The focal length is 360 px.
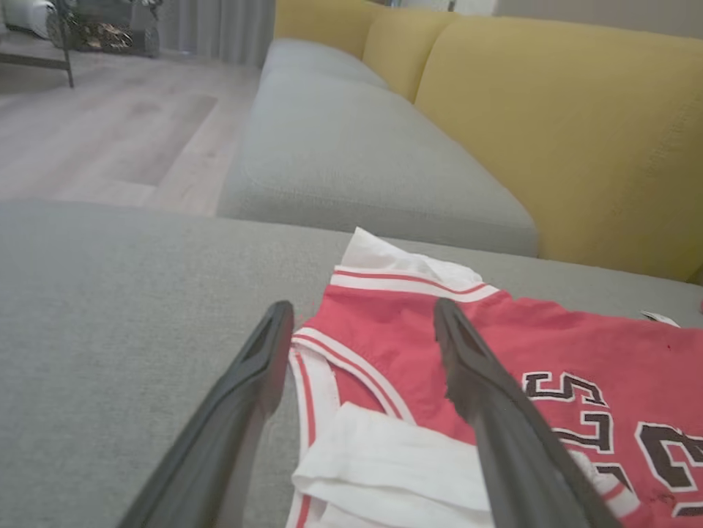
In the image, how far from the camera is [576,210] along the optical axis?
24.94 inches

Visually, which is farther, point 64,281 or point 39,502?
point 64,281

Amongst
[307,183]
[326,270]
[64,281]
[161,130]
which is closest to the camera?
[64,281]

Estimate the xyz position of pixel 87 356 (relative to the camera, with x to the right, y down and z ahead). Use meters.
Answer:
(-0.146, 0.051, 0.195)

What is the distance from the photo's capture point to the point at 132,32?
255.9cm

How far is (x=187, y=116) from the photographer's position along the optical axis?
5.760 ft

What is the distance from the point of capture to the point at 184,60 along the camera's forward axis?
112.28 inches

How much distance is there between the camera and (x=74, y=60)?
7.080 ft

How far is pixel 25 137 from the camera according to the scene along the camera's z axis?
3.948ft

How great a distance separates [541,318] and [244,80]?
9.679 ft

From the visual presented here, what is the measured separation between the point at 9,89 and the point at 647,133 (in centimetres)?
225.2

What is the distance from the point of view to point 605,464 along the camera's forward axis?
0.639 feet

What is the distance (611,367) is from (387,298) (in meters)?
0.18

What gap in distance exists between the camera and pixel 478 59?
1030 mm

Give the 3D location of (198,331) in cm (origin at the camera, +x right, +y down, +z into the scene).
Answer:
(-9.5, 4.2, 22.4)

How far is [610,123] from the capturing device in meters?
0.59

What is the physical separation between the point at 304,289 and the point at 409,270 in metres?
0.08

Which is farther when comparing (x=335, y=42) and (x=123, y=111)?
(x=335, y=42)

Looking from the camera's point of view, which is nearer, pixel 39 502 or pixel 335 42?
pixel 39 502

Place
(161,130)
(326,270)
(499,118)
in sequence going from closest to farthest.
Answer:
(326,270), (499,118), (161,130)

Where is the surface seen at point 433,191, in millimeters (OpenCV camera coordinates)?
(140, -122, 608)

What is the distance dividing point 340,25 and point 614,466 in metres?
2.84

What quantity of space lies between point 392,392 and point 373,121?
767 millimetres
